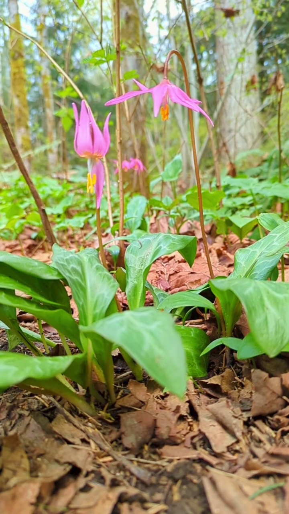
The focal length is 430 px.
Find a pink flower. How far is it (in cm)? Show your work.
Pixel: (92, 147)
Edge pixels: (82, 99), (99, 207)
Apparent size = √((99 − 82)² + (207 − 99)²) = 109 px
Real size ≈ 6.9 cm
Distance = focal length × real size / apparent size = 430 × 6.9 / 109 = 27.2 cm
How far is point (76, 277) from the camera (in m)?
0.245
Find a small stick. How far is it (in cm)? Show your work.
Pixel: (104, 444)
Edge pixels: (49, 398), (148, 482)
Apparent size = √((148 − 49)² + (482 − 398)²) = 130 px
Real size ≈ 6.3 cm
Distance = focal length × real size / apparent size = 430 × 6.3 / 130 = 20.8 cm
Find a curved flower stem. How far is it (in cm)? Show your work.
Pixel: (194, 154)
Edge pixels: (176, 49), (213, 278)
Apparent size = √((213 − 176)² + (278 − 49)²) = 232 px
Real size ≈ 14.7 cm
Distance = focal length × real size / apparent size = 430 × 14.7 / 232 = 27.2 cm
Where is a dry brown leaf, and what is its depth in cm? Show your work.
Pixel: (187, 453)
Edge pixels: (160, 449), (219, 459)
Apparent size = √((219 − 160)² + (459 − 449)²) = 60 px
Real size ≈ 2.9 cm
Distance = focal length × real size / apparent size = 430 × 2.9 / 60 = 20.8 cm
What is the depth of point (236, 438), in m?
0.213
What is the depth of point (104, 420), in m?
0.232
